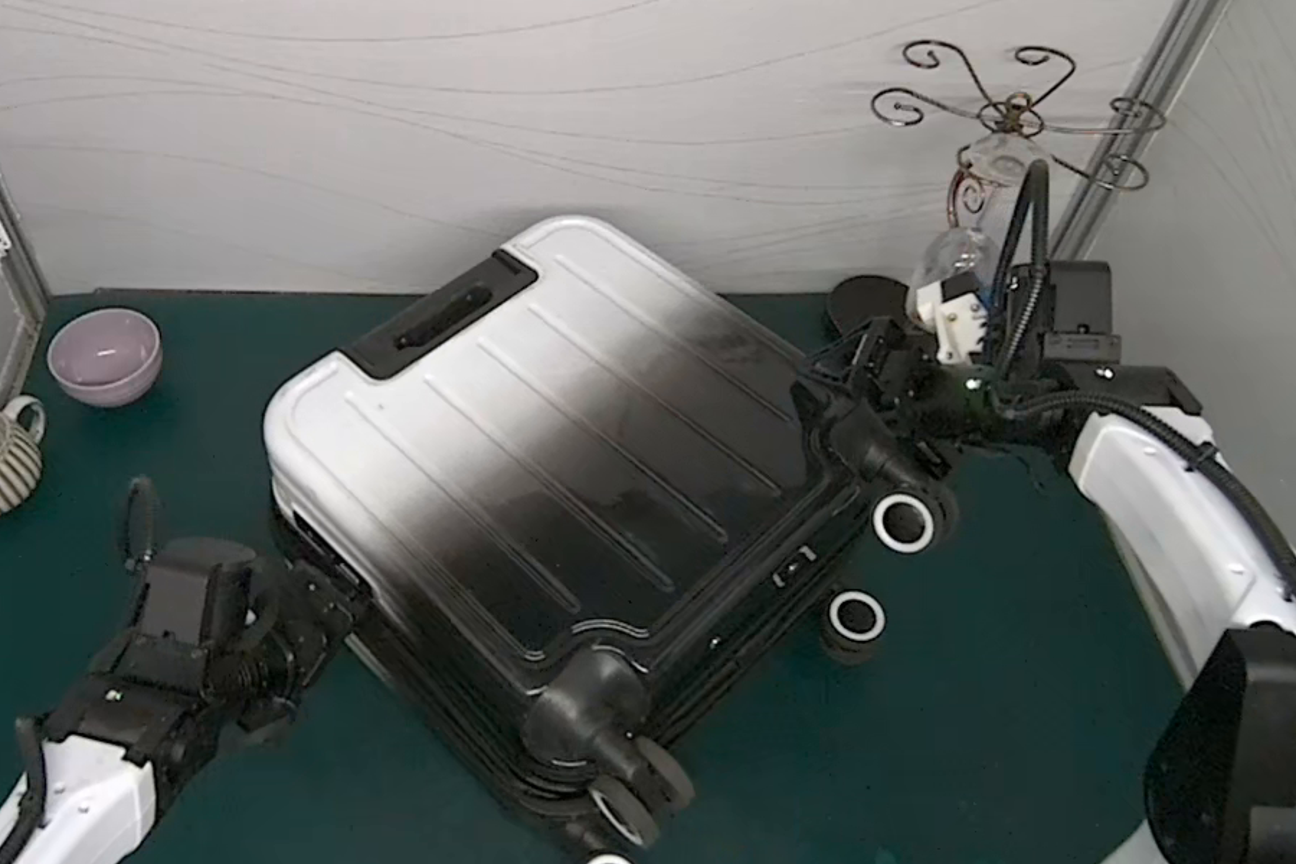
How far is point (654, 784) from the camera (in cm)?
68.8
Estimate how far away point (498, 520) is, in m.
0.786
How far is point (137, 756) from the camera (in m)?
0.568
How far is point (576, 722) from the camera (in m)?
0.696
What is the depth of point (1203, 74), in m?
1.010
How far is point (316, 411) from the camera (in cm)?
85.1
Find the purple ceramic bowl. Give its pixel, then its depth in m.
(104, 356), 1.146 m
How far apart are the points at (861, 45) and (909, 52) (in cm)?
4.5
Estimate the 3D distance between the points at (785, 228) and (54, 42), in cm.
80.1
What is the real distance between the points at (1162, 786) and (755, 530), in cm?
31.0
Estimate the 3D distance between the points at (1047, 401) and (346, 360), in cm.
52.5
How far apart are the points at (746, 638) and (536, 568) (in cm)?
19.3
